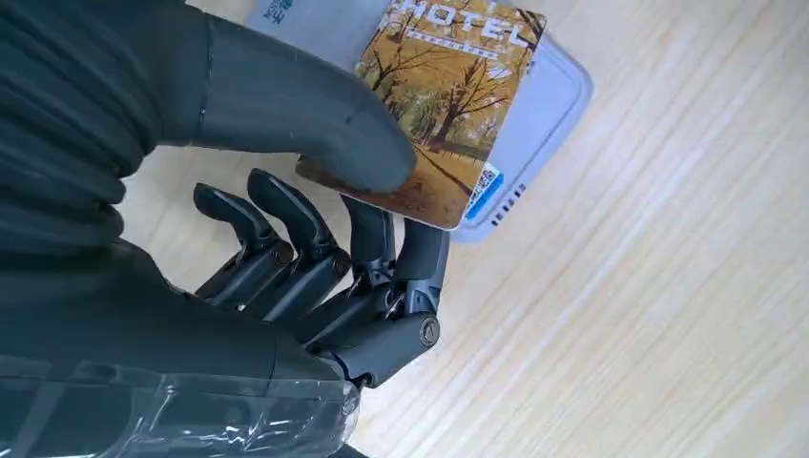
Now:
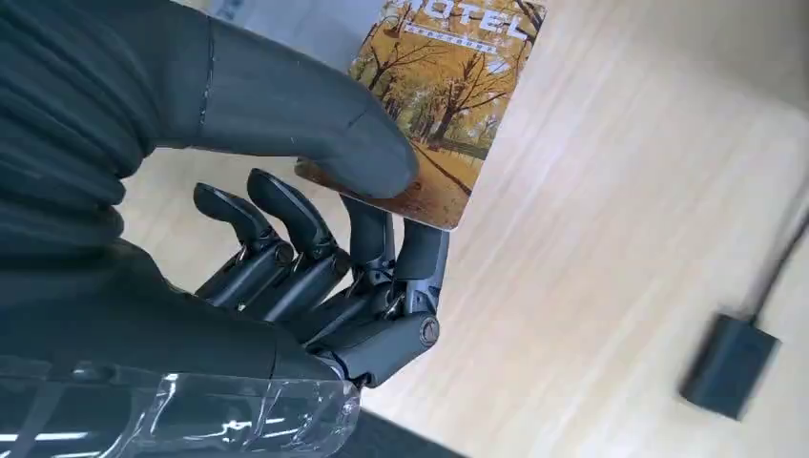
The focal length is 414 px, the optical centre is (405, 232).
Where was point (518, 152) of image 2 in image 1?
[611, 193]
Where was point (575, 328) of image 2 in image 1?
[662, 410]
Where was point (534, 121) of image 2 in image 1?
[636, 157]
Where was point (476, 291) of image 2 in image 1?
[541, 354]
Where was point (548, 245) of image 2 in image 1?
[637, 308]
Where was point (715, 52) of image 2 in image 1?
out of view
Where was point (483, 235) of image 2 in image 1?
[556, 289]
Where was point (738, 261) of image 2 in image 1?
out of view
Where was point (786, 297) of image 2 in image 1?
out of view
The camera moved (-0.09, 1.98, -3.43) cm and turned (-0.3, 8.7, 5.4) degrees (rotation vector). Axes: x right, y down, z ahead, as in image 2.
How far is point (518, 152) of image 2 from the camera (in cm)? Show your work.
In image 1: (611, 193)
Lens distortion: small
Without the rotation = (611, 193) rotated by (0.3, -8.7, -5.4) degrees = (533, 178)
Shift in y = 178 - 152 = 26 px
Pixels from centre = 178 - 232 = -54 px
Depth = (focal length × move down - pixels from centre × move ahead) / shift = (414 × 1.98 - (-54) × (-3.43)) / 26 = (819.72 - 185.22) / 26 = 634.5 / 26 = 24.4 cm
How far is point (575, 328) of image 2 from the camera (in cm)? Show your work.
In image 1: (662, 410)
Lens distortion: small
Without the rotation = (662, 410) rotated by (0.3, -8.7, -5.4) degrees = (595, 373)
Shift in y = 373 - 328 = 45 px
Pixels from centre = 373 - 232 = 141 px
Depth = (focal length × move down - pixels from centre × move ahead) / shift = (414 × 1.98 - 141 × (-3.43)) / 45 = (819.72 - (-483.63)) / 45 = 1303.35 / 45 = 29.0 cm
